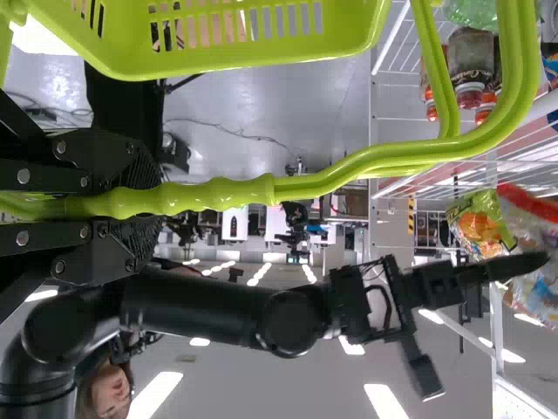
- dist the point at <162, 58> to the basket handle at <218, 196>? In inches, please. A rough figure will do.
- approximately 9 inches
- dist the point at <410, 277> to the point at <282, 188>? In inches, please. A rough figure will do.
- approximately 13 inches
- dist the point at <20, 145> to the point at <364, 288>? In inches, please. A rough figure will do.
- approximately 15 inches
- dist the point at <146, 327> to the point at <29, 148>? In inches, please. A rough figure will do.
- approximately 13 inches
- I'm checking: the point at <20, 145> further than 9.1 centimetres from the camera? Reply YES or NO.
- YES
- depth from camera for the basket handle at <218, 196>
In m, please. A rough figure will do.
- approximately 0.16 metres
